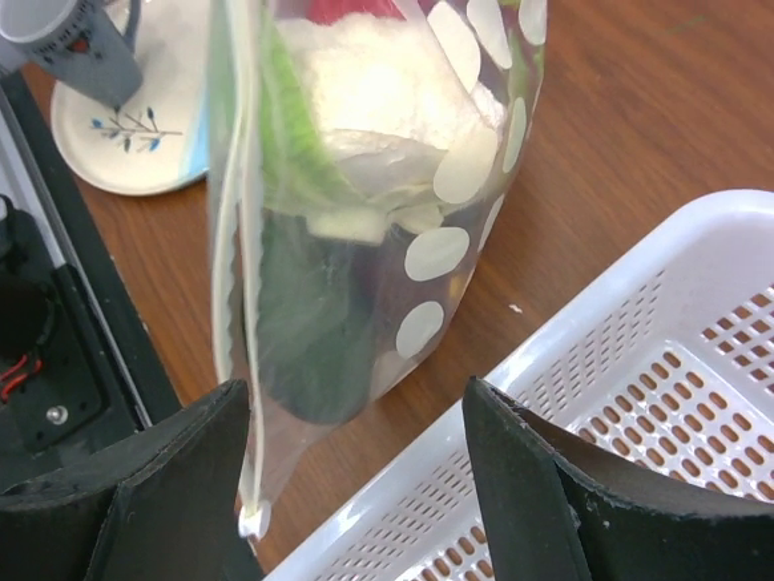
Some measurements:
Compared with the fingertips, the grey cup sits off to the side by 20.1 centimetres left.
